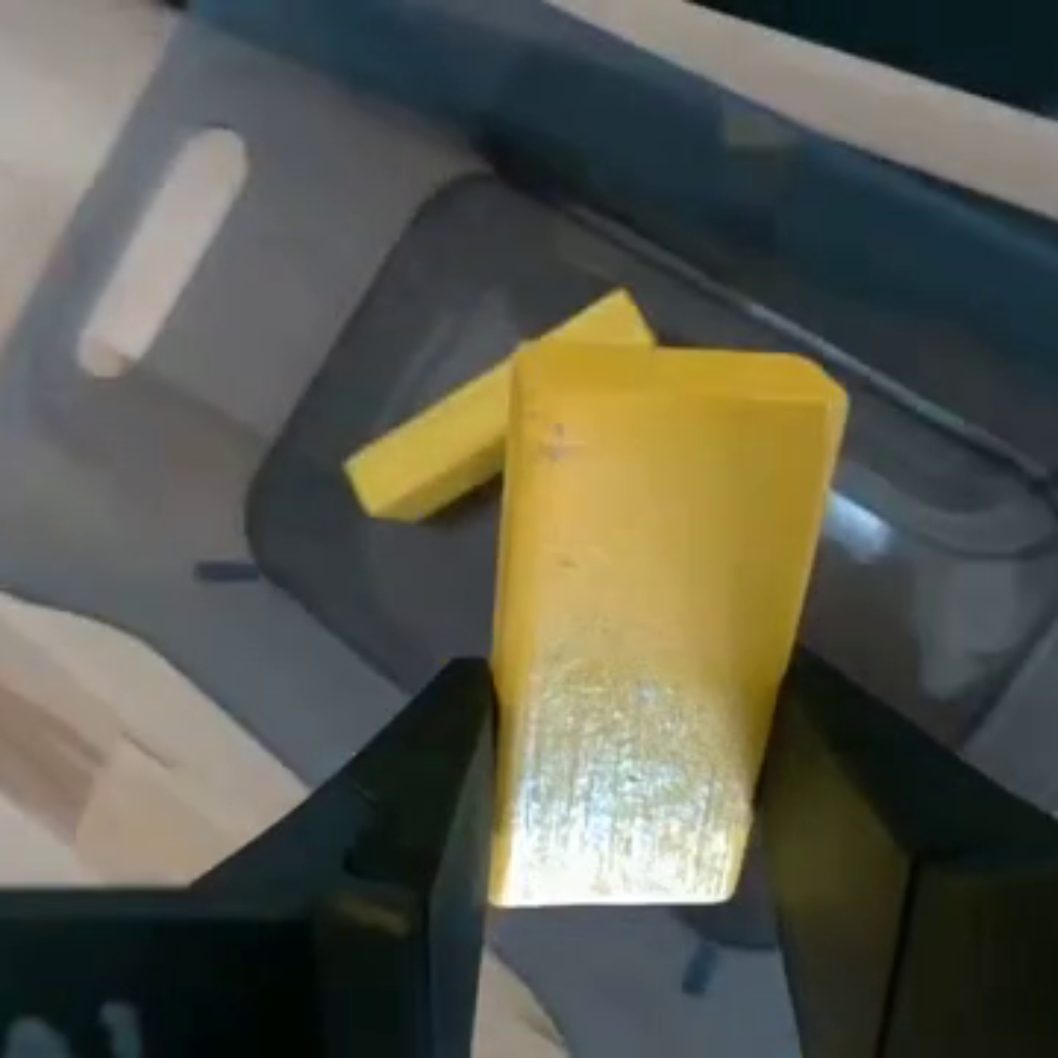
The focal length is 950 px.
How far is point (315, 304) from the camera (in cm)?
25.4
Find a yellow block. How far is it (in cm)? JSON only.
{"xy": [674, 445], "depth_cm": 8.3}
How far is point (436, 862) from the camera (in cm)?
6.2
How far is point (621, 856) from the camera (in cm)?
9.9
